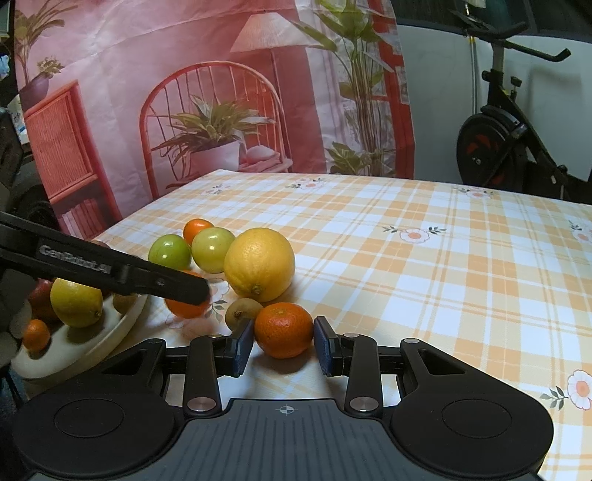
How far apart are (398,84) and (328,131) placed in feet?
1.108

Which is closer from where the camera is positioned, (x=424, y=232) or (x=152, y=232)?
(x=424, y=232)

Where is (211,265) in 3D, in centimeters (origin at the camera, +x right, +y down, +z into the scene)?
(-6.8, 0.6, 25.4)

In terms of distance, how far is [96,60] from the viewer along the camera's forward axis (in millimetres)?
455

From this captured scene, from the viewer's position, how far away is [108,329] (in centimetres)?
21.5

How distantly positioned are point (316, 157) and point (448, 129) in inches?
36.12

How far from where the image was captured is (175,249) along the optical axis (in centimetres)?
25.7

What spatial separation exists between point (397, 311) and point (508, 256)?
0.135m

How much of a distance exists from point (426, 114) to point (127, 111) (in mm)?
1339

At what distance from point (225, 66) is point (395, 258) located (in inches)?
26.89

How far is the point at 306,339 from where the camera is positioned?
0.141 meters

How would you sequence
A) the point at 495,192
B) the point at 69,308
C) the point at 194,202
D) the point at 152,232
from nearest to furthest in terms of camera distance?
1. the point at 69,308
2. the point at 495,192
3. the point at 152,232
4. the point at 194,202

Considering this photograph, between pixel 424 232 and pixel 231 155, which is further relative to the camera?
pixel 231 155

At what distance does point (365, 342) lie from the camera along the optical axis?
9.2 centimetres

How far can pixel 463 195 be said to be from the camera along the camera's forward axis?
12.38 inches

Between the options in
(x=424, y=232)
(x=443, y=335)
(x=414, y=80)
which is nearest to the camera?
(x=443, y=335)

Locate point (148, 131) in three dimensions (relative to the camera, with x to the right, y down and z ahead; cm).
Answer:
(-36.0, -34.0, 61.8)

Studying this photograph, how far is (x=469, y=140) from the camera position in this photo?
3.301ft

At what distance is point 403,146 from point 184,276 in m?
0.966

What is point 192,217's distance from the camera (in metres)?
0.423

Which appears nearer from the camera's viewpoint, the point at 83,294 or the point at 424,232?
the point at 83,294

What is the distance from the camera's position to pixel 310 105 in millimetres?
733

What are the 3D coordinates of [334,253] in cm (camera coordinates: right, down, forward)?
(4.8, -0.5, 25.9)
